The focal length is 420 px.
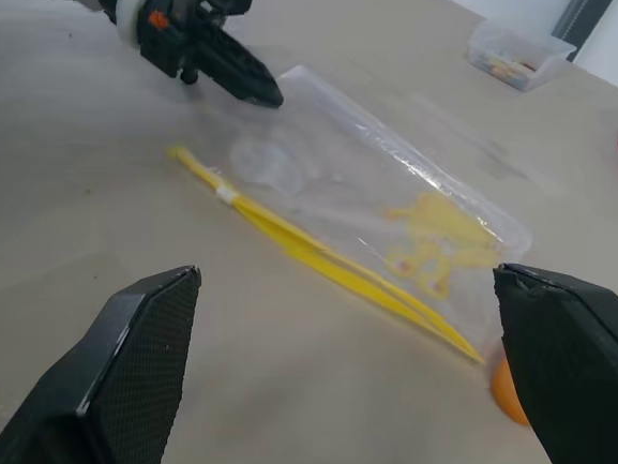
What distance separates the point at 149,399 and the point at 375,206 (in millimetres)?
241

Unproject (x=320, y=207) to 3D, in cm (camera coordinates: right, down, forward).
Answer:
(0.8, -1.6, 28.1)

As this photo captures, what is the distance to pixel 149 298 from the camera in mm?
75

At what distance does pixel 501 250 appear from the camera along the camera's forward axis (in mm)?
290

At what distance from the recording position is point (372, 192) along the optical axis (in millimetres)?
304

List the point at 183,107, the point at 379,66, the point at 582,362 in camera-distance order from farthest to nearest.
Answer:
the point at 379,66, the point at 183,107, the point at 582,362

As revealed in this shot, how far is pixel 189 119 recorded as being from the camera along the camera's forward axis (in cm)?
31.5

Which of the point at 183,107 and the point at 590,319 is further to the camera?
the point at 183,107

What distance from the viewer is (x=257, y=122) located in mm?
331

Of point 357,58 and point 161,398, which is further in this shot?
point 357,58

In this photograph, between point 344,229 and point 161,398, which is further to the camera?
point 344,229

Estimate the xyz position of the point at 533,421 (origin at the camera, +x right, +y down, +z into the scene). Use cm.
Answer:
(4.3, 3.6, 7.9)

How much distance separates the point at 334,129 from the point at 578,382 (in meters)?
0.302

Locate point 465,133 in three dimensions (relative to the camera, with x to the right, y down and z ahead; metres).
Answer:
(0.150, -0.094, 0.404)

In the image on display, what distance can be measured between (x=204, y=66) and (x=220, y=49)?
1.7cm

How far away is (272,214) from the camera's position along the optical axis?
0.266 meters

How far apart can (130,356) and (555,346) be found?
71 millimetres

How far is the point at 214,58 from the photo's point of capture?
11.92 inches

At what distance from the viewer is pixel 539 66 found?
50.6 centimetres

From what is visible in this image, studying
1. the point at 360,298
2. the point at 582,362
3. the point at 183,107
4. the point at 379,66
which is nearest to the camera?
the point at 582,362

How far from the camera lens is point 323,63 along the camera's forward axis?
43.6cm

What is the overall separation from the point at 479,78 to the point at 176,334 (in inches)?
20.91

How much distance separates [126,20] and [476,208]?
280 millimetres
